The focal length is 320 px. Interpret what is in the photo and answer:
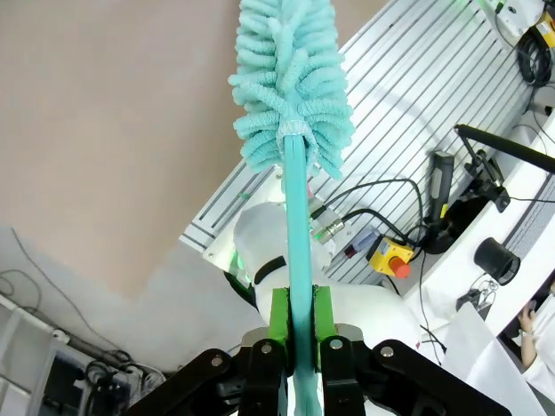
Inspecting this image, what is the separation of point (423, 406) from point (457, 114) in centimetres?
72.1

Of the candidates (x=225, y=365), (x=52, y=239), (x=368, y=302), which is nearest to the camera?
(x=225, y=365)

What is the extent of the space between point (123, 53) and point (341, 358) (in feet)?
1.340

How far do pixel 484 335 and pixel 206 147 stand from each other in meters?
0.596

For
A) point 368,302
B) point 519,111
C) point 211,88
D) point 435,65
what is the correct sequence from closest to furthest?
point 368,302 < point 211,88 < point 435,65 < point 519,111

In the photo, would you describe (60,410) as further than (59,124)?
Yes

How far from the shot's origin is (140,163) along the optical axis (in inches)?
16.05

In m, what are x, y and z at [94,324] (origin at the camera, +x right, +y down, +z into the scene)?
(-1.012, 0.634, 1.507)

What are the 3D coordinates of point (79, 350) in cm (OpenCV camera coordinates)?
(-119.8, 85.3, 155.9)

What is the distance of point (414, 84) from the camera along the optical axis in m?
0.588

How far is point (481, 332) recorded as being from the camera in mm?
510

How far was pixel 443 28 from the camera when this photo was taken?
0.547 metres

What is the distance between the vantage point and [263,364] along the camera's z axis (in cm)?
9.5

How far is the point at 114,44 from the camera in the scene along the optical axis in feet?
1.098

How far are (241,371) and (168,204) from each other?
1.227ft

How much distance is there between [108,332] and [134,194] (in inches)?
60.46

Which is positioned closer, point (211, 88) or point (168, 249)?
point (211, 88)

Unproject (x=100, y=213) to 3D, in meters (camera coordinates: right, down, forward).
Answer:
(-0.256, 0.007, 0.422)

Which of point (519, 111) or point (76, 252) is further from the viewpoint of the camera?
point (519, 111)

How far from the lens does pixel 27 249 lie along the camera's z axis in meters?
1.252

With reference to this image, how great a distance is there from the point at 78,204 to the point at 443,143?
0.722 m

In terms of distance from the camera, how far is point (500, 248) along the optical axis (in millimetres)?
631

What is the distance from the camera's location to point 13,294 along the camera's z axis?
1321 mm
